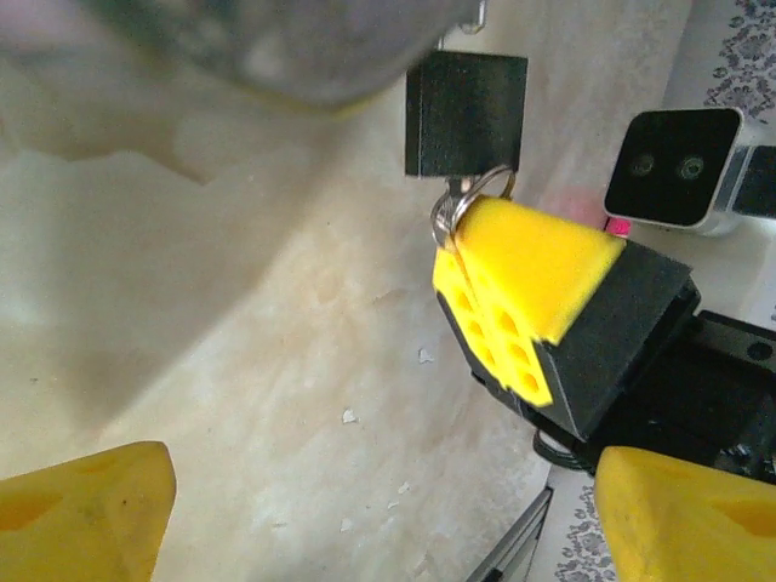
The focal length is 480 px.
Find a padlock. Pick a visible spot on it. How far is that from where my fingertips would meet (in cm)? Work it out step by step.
Where the fingertips would meet: at (384, 469), depth ≈ 9.4 cm
Padlock: at (466, 115), depth ≈ 11.2 cm
Ahead = object depth - fingertip depth = 11.2 - 9.4 = 1.8 cm
Right of the fingertips ≈ 2.0 cm
Down from the fingertips ≈ -7.6 cm
Total distance = sqrt(ahead^2 + right^2 + down^2) = sqrt(1.8^2 + 2.0^2 + (-7.6)^2) = 8.1 cm
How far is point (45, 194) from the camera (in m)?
0.080
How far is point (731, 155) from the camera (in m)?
0.157
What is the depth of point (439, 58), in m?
0.107
